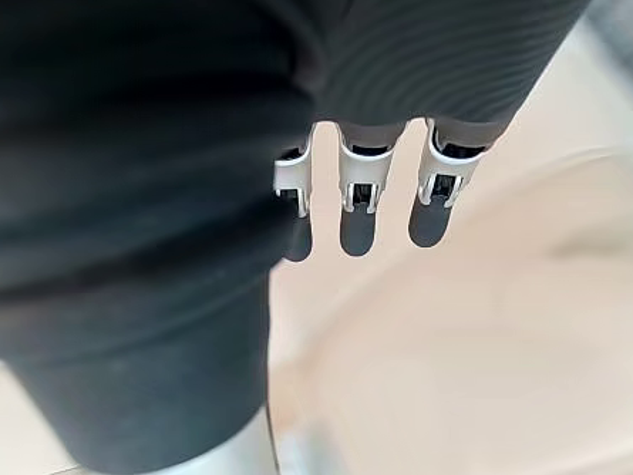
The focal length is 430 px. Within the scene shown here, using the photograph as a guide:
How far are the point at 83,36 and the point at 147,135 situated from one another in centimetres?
1.0

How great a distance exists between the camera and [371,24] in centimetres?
6.7

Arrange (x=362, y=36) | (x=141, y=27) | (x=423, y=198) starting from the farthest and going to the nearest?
(x=423, y=198)
(x=362, y=36)
(x=141, y=27)

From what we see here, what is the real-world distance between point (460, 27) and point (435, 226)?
110mm

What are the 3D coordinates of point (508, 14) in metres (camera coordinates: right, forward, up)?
(0.029, 0.068, 0.033)

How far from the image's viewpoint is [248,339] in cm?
6.8

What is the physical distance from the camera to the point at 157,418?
0.06 metres

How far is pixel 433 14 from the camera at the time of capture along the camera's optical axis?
67mm

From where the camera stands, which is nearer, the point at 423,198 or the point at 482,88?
the point at 482,88

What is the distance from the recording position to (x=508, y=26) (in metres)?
0.07

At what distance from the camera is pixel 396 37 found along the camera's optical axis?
0.229 ft

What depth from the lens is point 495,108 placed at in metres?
0.09

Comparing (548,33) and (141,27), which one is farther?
(548,33)

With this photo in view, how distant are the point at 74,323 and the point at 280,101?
3.9 cm

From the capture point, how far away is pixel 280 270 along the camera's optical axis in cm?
47.0

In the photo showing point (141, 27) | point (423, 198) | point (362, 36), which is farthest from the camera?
point (423, 198)

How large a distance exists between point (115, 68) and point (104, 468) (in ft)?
0.19

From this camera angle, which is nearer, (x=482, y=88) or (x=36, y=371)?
(x=36, y=371)

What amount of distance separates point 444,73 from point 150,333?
0.209 feet

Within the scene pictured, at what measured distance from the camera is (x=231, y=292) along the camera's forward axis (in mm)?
62

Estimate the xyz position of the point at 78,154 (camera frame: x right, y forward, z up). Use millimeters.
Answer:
(-25, 48, 9)

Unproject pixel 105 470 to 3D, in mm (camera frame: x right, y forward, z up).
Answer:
(-33, 65, -37)

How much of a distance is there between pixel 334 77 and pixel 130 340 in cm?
5.1
